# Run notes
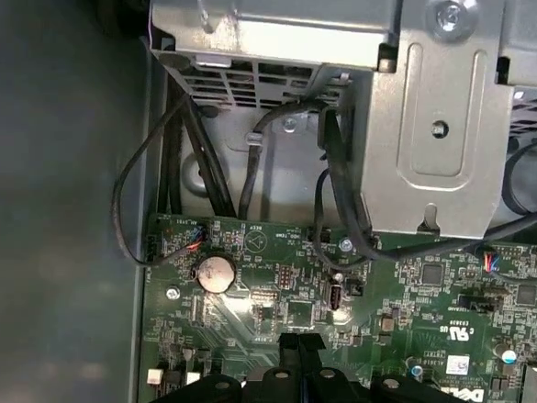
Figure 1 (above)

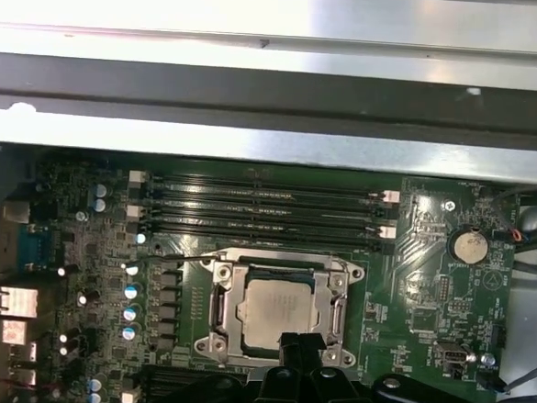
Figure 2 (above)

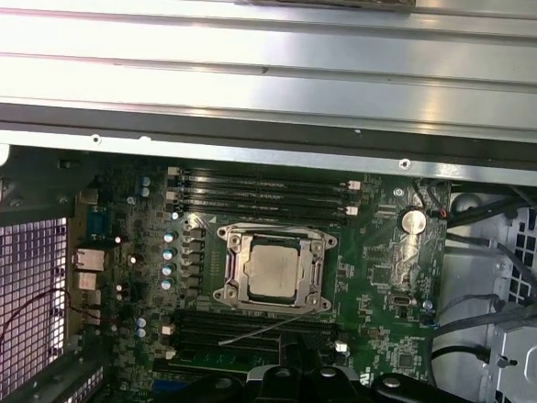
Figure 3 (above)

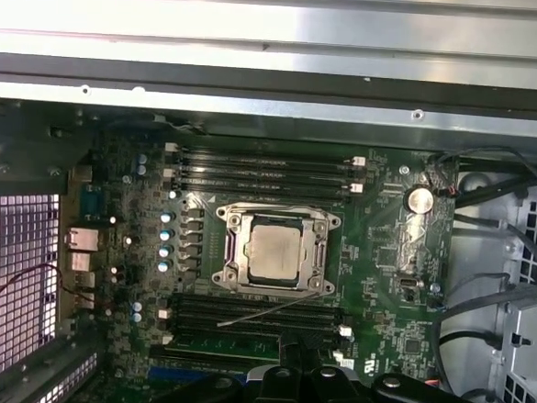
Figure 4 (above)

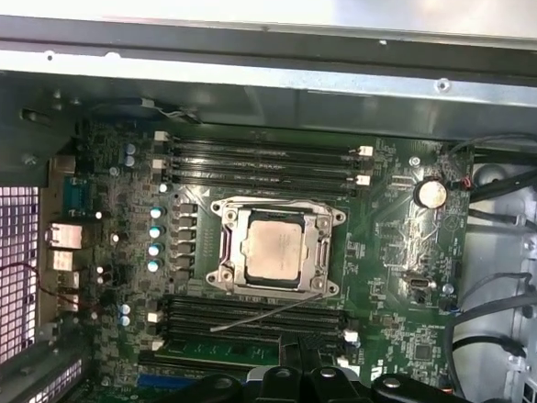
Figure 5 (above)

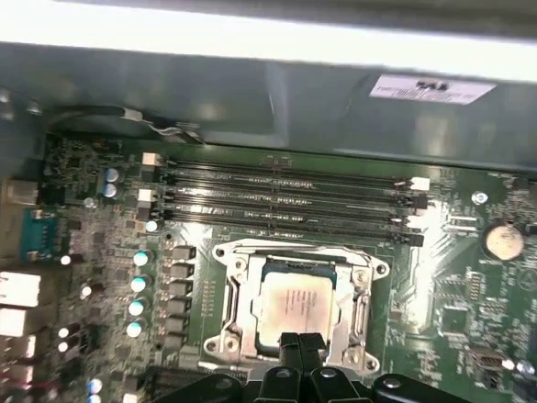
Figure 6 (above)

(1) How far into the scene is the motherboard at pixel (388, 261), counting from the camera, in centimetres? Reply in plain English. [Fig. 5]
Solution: The motherboard at pixel (388, 261) is at a depth of 27.8cm.
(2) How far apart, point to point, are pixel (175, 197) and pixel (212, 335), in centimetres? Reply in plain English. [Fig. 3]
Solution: The segment joining pixel (175, 197) and pixel (212, 335) has a length of 12.7cm.
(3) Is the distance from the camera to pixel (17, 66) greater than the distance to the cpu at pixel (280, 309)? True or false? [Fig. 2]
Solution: False.
